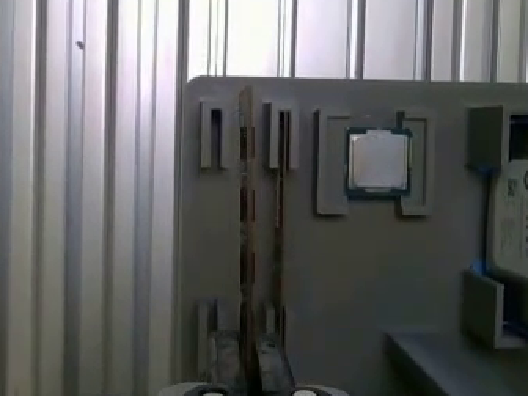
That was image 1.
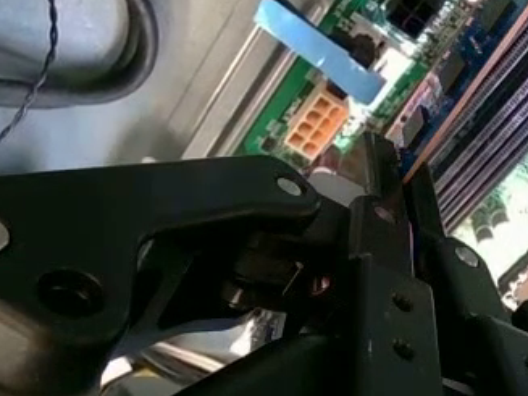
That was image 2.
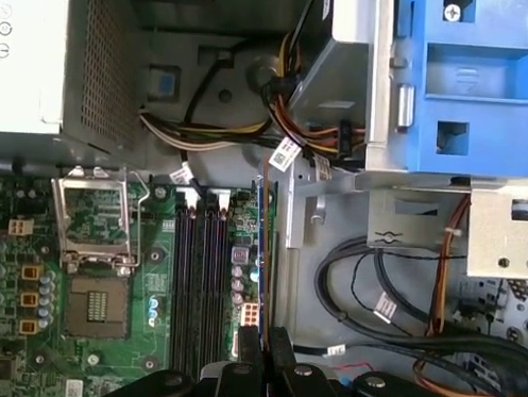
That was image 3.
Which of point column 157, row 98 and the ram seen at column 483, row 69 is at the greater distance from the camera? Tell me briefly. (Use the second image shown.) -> Farther: point column 157, row 98
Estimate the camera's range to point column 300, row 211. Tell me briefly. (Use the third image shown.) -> Looks like 29.7 cm.
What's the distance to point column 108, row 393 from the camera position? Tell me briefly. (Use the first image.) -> The depth is 35.3 cm.
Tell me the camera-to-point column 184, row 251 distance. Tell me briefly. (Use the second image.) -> Somewhere near 9.6 cm.
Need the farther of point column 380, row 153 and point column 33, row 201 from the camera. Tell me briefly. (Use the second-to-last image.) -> Point column 380, row 153 is further away.
